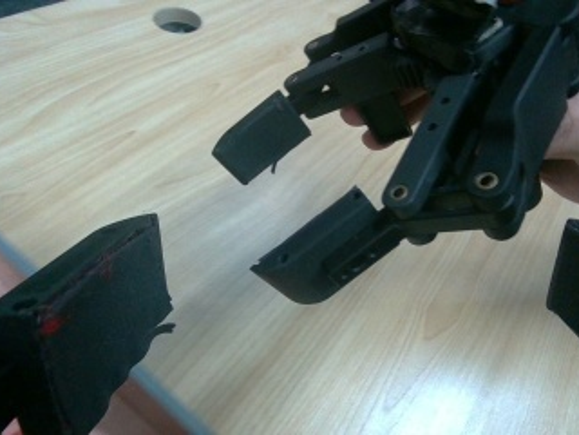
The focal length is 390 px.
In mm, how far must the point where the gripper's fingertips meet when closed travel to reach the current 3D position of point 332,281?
14

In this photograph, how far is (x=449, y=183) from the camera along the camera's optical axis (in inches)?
4.27

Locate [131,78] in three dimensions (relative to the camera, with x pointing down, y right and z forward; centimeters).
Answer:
(-12.8, -14.5, 37.4)

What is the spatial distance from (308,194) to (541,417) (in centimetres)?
23.1

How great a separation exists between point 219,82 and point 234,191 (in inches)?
5.28

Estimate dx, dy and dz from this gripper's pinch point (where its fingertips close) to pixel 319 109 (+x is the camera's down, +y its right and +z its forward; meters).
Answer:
(-0.055, -0.005, 0.061)

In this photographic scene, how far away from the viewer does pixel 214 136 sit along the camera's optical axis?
13.71 inches

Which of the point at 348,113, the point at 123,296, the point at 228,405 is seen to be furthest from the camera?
the point at 228,405

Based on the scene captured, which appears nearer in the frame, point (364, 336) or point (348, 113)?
point (348, 113)

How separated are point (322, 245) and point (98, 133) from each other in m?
0.28

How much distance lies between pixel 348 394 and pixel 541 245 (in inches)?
8.98

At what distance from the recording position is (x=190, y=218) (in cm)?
29.8

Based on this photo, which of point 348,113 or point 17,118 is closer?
point 348,113

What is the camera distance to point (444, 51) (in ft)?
0.41

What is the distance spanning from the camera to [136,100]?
35.9 centimetres

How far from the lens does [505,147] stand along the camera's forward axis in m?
0.10

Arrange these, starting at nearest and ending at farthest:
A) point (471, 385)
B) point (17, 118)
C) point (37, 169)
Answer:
1. point (471, 385)
2. point (37, 169)
3. point (17, 118)

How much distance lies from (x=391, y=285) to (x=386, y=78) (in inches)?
6.95

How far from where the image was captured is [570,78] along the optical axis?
12.2 centimetres

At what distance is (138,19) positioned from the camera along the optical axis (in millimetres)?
429

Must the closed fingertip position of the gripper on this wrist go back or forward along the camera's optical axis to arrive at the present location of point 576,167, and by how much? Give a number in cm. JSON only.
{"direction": "forward", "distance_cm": 5.0}

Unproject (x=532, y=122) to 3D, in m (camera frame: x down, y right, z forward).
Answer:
(-0.028, 0.071, 0.109)

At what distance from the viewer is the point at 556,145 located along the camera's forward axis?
13.6 cm

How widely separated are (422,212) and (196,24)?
425 mm

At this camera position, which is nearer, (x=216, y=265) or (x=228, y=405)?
(x=228, y=405)

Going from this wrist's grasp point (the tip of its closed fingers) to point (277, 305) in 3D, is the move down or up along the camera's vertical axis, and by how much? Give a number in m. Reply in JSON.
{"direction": "down", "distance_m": 0.052}

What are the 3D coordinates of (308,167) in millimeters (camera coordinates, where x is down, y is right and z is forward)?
(-43, 17, 345)
